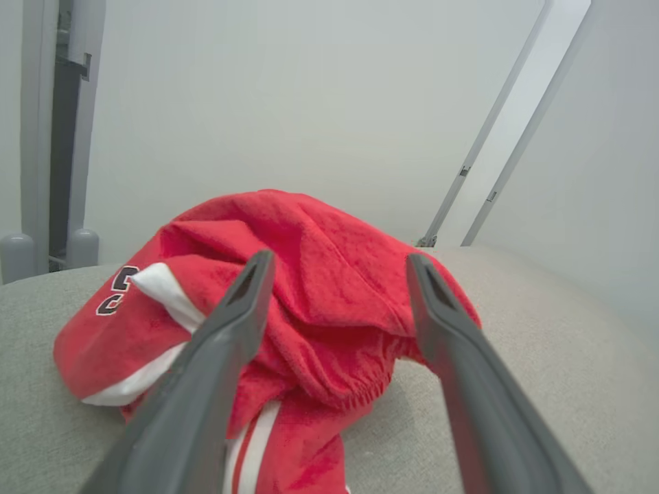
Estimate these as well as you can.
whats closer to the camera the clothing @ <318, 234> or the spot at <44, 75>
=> clothing @ <318, 234>
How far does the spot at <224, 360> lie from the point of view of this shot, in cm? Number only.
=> 7.2
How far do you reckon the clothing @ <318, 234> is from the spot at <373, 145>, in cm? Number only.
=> 68.6
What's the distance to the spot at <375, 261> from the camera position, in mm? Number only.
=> 176
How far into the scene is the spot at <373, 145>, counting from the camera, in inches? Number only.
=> 31.9
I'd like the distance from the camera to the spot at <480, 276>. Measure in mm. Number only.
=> 578
